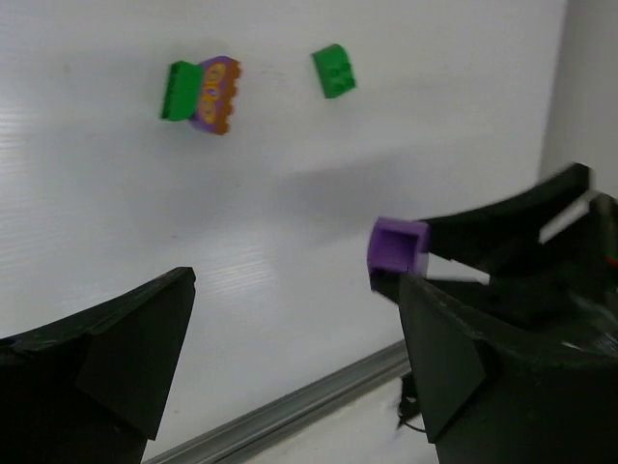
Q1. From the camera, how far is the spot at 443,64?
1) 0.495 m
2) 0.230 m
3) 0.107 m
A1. 1

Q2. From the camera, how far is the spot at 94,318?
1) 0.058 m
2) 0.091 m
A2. 2

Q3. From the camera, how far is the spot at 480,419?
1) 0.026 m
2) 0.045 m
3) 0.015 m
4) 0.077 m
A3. 4

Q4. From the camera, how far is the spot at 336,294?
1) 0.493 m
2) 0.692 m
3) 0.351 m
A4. 1

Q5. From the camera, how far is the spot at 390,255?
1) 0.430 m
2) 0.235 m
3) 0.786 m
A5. 2

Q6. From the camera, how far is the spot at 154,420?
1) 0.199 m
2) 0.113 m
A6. 2

